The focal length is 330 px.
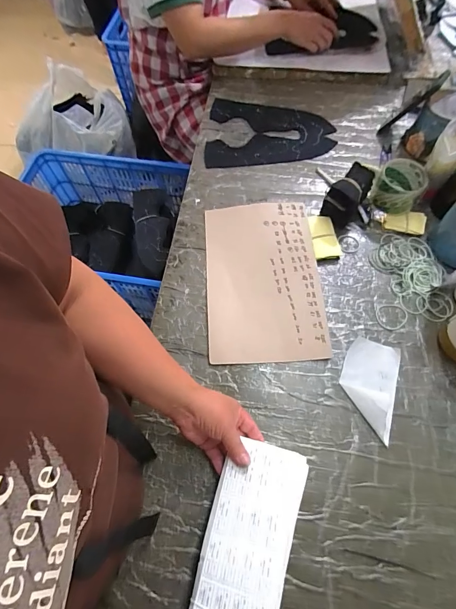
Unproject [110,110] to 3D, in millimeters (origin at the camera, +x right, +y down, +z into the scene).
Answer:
(-493, -814, 1404)

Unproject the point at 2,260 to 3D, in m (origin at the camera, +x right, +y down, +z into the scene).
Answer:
(-0.142, -0.027, 0.210)

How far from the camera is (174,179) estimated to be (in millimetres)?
1032

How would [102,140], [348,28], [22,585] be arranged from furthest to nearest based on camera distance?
1. [102,140]
2. [348,28]
3. [22,585]

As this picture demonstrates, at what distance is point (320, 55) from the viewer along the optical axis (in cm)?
83.8

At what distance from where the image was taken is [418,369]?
534 millimetres

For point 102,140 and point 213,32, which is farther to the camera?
point 102,140

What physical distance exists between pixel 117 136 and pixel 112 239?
58.9cm

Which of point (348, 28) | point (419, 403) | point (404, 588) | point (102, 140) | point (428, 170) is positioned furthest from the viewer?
point (102, 140)

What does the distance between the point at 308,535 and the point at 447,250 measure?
0.512m

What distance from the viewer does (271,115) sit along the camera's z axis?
79.9 centimetres

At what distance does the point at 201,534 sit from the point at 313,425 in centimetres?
21.4

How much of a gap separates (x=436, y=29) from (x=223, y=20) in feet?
1.950

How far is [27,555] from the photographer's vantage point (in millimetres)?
197

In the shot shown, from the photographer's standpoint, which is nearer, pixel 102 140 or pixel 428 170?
pixel 428 170

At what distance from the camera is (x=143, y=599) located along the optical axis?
0.415 metres

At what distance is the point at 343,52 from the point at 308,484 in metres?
0.983

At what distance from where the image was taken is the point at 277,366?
544 millimetres

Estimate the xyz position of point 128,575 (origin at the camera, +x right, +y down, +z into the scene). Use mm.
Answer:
(-125, 343, 423)

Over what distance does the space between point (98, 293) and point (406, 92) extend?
87.9cm

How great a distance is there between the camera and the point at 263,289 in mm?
601

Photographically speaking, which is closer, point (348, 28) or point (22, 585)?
point (22, 585)

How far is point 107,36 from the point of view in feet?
4.152
